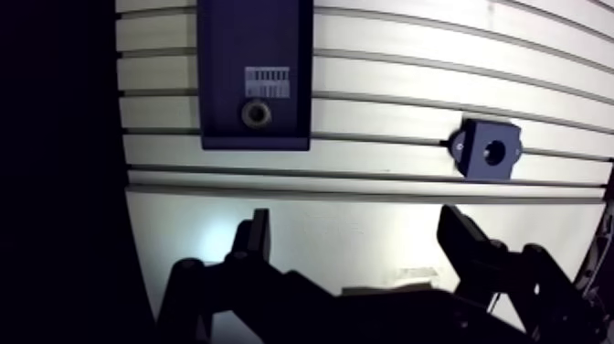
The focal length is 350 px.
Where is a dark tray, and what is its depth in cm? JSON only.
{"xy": [220, 55], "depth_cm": 37.7}
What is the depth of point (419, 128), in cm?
41.6
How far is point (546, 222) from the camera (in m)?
0.460
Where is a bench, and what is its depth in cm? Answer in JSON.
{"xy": [384, 83], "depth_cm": 39.6}
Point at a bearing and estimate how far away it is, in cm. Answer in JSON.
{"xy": [254, 114], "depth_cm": 40.0}
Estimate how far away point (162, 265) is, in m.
0.481
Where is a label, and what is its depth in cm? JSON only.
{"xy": [269, 81], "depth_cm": 39.0}
